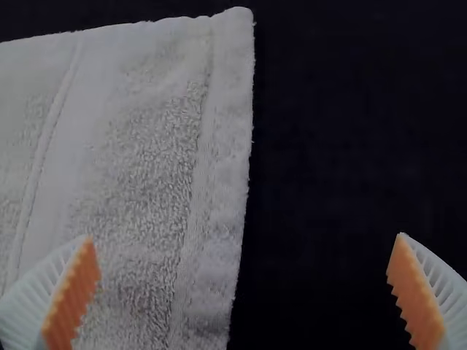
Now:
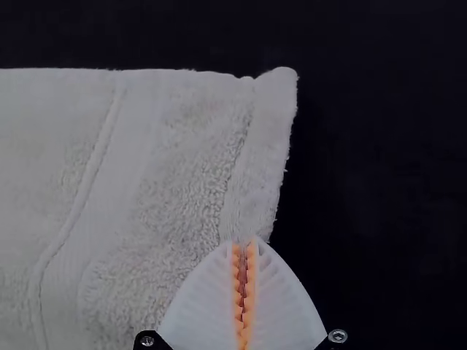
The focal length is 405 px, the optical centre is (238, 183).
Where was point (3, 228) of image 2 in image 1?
[9, 225]
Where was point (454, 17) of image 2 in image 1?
out of view
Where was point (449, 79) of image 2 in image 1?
out of view
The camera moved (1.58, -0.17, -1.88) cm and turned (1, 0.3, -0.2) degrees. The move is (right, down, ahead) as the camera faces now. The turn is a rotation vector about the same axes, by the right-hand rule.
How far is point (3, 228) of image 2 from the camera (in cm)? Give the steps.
In image 1: (9, 225)
Lens distortion: too large to triangulate
Estimated depth ≈ 16.2 cm
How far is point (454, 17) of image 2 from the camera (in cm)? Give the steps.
In image 1: out of view, so can't triangulate
Estimated depth ≈ 20.7 cm
